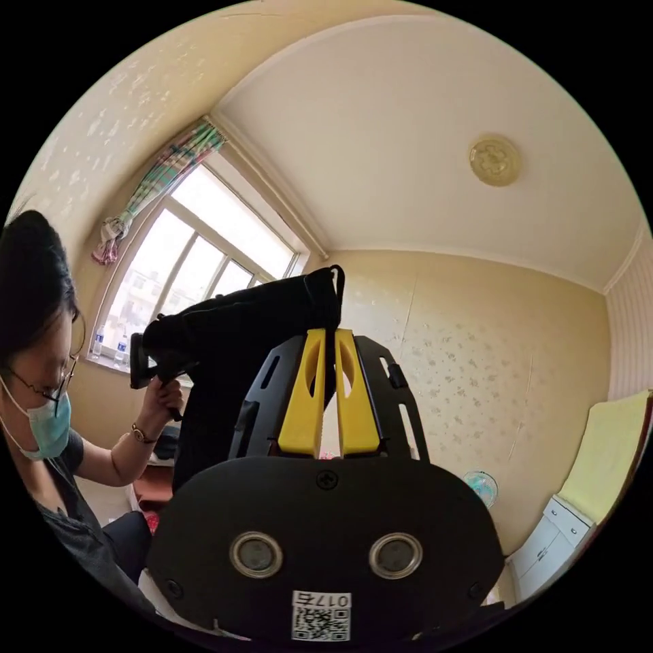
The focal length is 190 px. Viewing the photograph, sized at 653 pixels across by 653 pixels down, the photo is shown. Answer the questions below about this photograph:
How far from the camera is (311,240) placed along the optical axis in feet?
8.627

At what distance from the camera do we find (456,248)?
199.7 cm

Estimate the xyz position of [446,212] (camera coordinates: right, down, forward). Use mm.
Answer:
(1292, -1333, 1611)

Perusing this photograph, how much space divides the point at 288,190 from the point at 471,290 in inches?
100.98

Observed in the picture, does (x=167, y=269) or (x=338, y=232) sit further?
(x=338, y=232)

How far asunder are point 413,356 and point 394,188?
1817 millimetres

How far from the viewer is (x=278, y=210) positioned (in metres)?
2.061

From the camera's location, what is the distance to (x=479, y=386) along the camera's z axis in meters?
1.458

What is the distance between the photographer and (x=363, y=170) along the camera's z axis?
152.6 centimetres

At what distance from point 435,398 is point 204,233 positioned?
9.644 feet

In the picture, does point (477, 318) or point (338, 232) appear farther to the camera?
point (338, 232)

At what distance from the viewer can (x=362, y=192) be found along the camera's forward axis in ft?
5.941

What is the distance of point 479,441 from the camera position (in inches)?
50.33

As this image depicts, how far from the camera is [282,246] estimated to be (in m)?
2.612

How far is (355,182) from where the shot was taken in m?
1.709

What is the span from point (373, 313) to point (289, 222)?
1.616 m

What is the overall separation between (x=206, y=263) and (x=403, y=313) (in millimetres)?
2298

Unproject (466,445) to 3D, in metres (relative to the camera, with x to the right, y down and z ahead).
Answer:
(1.297, 1.048, 1.329)

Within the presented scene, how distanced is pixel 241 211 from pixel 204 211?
0.508 meters

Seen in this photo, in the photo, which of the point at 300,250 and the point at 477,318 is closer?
the point at 477,318

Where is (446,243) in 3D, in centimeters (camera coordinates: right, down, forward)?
(150.0, -114.8, 200.8)
